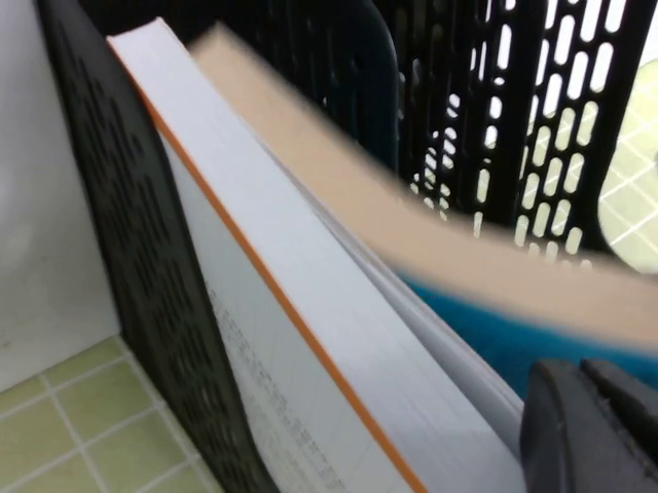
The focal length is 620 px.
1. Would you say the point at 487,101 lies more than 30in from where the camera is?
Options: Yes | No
No
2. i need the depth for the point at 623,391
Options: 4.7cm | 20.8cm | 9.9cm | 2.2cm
9.9cm
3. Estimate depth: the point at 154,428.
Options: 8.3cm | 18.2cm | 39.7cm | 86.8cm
39.7cm
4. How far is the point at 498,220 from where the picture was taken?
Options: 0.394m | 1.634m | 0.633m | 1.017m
0.394m
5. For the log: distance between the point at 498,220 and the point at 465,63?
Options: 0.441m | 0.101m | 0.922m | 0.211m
0.101m
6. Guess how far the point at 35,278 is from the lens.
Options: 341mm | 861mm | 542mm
341mm
